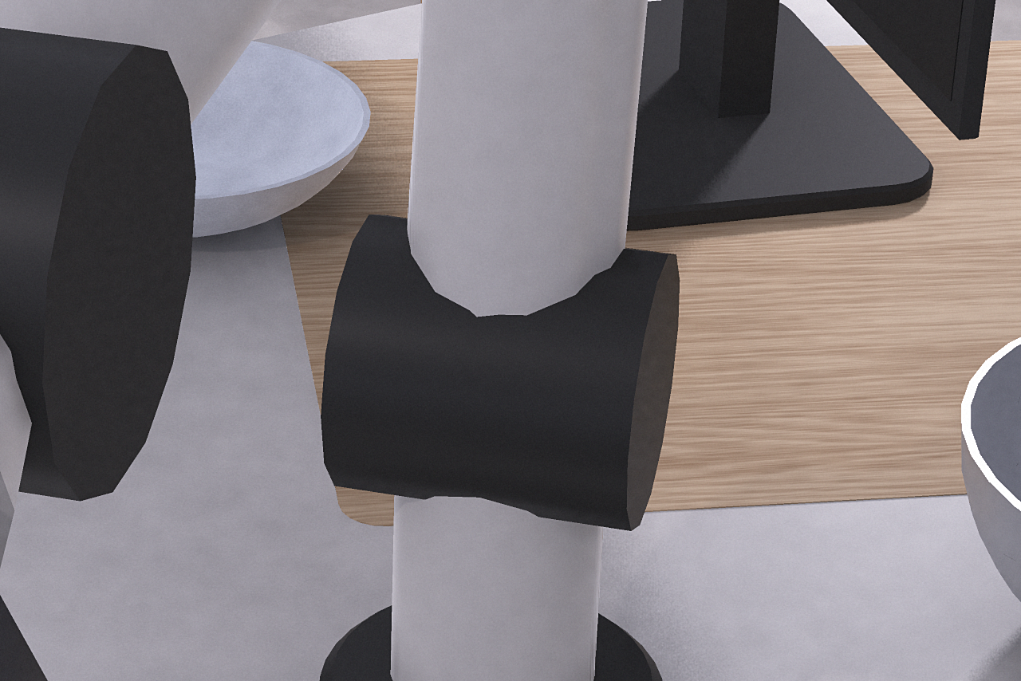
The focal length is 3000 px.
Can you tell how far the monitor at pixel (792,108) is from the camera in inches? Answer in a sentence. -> The estimated depth of the monitor at pixel (792,108) from the camera is 54.0 inches.
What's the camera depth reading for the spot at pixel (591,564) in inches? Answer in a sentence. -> The camera is separated from the spot at pixel (591,564) by 35.3 inches.
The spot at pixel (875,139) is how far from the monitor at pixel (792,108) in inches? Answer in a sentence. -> The monitor at pixel (792,108) and the spot at pixel (875,139) sit about 1.8 inches from each other.
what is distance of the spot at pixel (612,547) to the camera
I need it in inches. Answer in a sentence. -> Measured from the camera, the spot at pixel (612,547) is 42.0 inches away.
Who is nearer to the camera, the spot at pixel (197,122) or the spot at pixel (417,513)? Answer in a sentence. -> From the camera's viewpoint, the closer of the spot at pixel (197,122) and the spot at pixel (417,513) is the spot at pixel (417,513).
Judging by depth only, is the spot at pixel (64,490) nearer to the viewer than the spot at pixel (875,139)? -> Yep
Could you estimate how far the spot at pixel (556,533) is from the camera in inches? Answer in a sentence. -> In this image, the depth of the spot at pixel (556,533) is roughly 34.6 inches.
